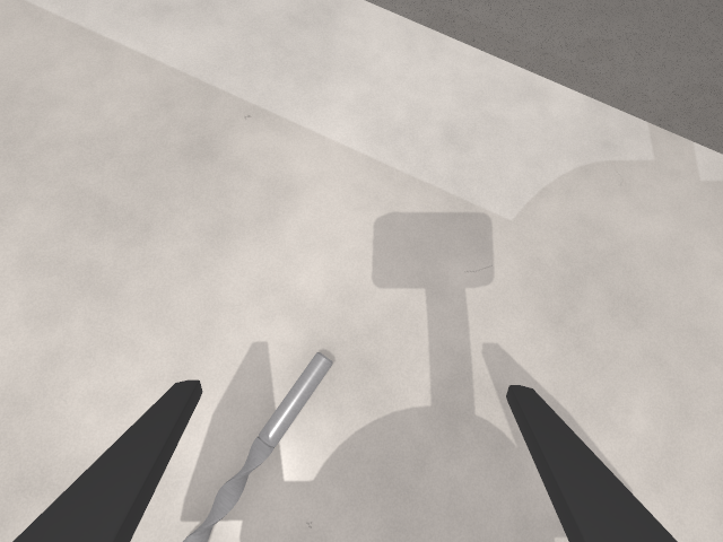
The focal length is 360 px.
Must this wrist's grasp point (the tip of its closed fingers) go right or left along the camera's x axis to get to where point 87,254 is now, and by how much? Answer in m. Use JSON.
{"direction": "left", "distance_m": 0.113}

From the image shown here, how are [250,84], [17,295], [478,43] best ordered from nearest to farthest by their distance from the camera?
[17,295]
[250,84]
[478,43]

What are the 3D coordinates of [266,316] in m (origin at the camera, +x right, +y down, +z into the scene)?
(-0.040, 0.019, 0.150)

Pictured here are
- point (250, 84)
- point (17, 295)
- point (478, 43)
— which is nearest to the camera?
point (17, 295)

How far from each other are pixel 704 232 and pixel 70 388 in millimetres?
287

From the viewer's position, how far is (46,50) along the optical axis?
0.176 m

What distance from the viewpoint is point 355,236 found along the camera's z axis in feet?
0.533

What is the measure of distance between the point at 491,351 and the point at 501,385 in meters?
0.014

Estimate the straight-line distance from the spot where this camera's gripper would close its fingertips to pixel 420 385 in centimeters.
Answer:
5.6

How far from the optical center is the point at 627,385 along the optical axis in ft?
0.503

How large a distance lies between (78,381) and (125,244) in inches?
2.21

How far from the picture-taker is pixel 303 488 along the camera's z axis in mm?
135

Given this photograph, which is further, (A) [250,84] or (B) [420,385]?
(A) [250,84]

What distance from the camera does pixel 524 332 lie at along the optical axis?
156 mm

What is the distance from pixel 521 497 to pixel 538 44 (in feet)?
5.150

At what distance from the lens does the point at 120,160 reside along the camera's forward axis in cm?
16.4

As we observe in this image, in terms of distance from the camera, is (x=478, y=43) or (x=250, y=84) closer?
(x=250, y=84)

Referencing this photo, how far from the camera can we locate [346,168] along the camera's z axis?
171 millimetres

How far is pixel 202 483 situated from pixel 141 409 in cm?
3.6

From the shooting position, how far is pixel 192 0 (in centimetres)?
19.0

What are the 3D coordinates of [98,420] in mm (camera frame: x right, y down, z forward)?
(-98, 56, 136)

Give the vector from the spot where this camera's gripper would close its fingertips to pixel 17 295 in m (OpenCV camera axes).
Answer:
(-0.136, -0.023, 0.046)

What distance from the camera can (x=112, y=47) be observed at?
179 mm

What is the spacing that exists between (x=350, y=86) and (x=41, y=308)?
168 millimetres

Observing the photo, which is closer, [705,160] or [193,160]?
[193,160]

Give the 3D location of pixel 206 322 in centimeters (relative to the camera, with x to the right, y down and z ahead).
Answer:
(-6.3, 2.1, 14.8)
